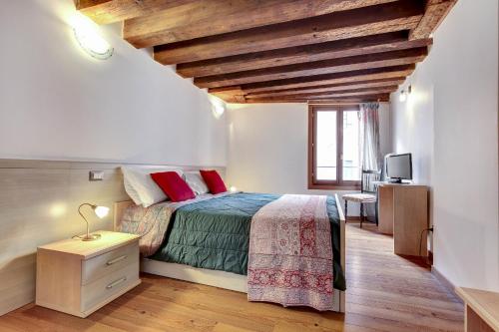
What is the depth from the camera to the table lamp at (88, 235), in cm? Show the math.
Edge pixels: (88, 202), (88, 240)
Physical span parallel to the image plane ≈ 30.2 cm
Apparent span = 240 − 202 = 38 px
Focal length ≈ 240 px
Depth = focal length × physical span ÷ apparent span = 240 × 30.2 ÷ 38 = 190.7 cm
